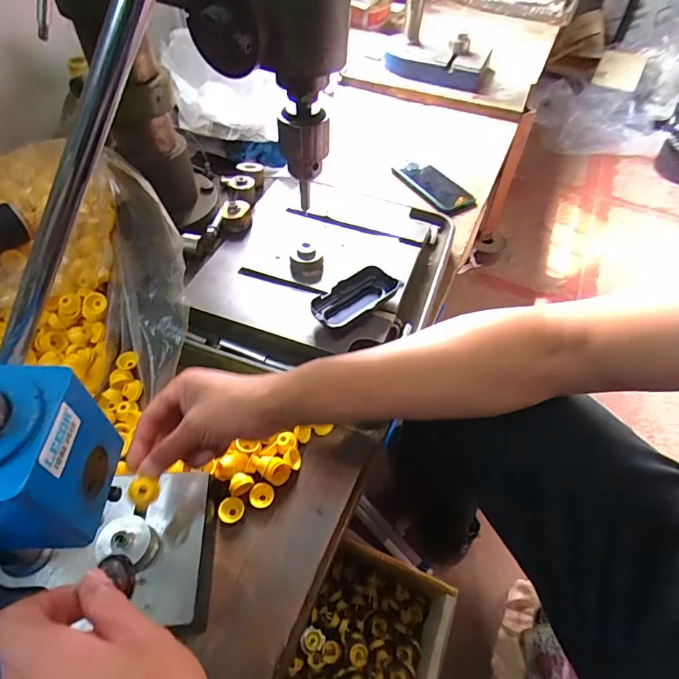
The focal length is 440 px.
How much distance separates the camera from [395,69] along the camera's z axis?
1.007m

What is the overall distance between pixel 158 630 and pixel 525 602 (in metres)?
0.605

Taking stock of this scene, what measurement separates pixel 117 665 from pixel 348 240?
1.677 ft

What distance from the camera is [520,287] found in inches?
47.37

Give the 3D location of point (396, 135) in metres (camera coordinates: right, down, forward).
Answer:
(0.154, -0.553, 1.182)

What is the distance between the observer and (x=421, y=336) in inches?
15.25

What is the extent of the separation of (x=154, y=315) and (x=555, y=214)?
4.463 feet

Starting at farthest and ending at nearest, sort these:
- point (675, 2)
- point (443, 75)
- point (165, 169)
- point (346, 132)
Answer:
point (675, 2), point (346, 132), point (443, 75), point (165, 169)

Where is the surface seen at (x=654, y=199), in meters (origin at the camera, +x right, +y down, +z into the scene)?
(1.055, -0.468, 1.463)

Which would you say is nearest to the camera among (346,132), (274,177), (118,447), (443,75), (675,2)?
(118,447)

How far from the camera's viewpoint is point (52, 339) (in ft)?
1.646

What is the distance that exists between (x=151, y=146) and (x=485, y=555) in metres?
0.822

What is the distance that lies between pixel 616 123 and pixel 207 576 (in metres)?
1.984

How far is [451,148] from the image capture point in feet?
3.981

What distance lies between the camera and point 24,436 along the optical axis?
0.189m

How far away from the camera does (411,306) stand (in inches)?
23.23

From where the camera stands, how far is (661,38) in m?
1.506

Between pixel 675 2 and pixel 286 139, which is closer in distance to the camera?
pixel 286 139

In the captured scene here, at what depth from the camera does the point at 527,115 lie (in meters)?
0.955

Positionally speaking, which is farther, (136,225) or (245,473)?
(136,225)

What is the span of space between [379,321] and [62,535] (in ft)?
1.215

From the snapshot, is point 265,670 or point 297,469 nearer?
point 265,670

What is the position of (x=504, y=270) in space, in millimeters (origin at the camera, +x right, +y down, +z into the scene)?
(476, -200, 1261)
